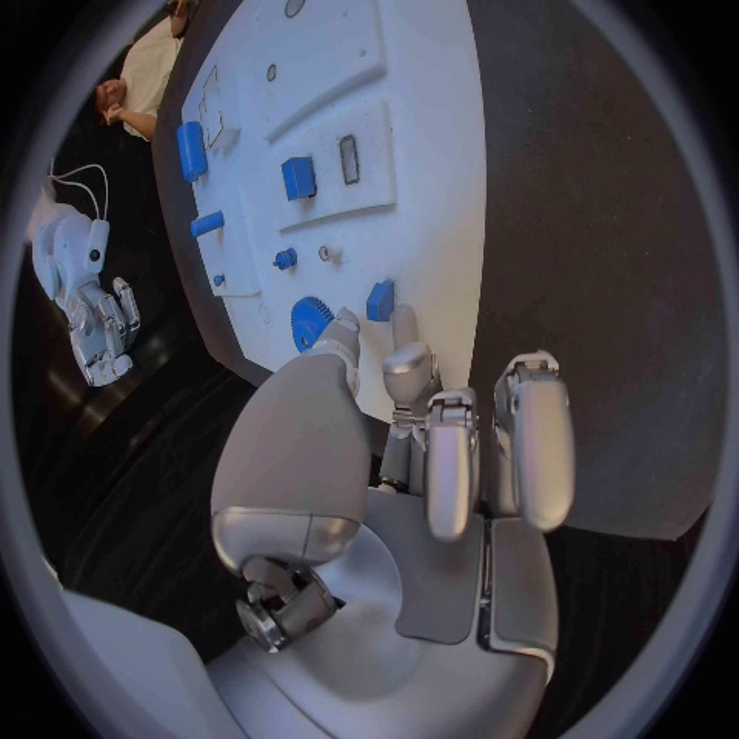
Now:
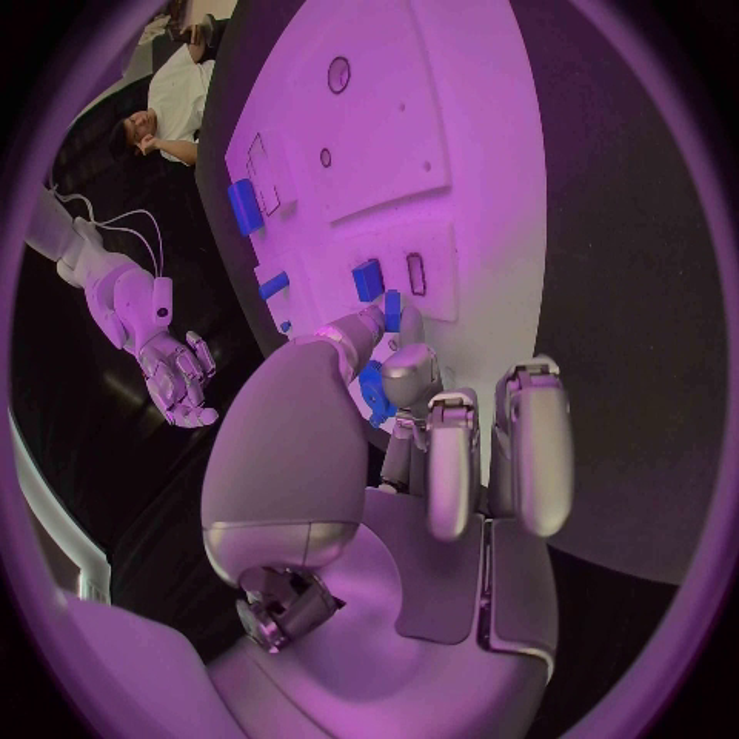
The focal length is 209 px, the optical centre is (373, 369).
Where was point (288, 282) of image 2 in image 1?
[223, 222]
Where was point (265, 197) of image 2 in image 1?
[210, 129]
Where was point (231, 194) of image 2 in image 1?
[180, 135]
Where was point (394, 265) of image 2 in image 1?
[327, 157]
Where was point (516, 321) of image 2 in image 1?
[461, 193]
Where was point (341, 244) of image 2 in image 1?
[276, 155]
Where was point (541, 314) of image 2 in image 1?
[488, 181]
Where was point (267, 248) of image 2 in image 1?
[208, 196]
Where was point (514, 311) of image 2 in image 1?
[458, 181]
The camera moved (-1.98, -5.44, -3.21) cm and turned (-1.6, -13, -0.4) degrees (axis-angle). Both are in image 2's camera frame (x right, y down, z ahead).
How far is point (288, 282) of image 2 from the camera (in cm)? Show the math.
Same point in image 1: (223, 222)
Lens distortion: too large to triangulate
Depth by eye ~ 24.5 cm
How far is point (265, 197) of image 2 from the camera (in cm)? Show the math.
Same point in image 1: (210, 129)
Lens distortion: too large to triangulate
Depth by eye ~ 17.9 cm
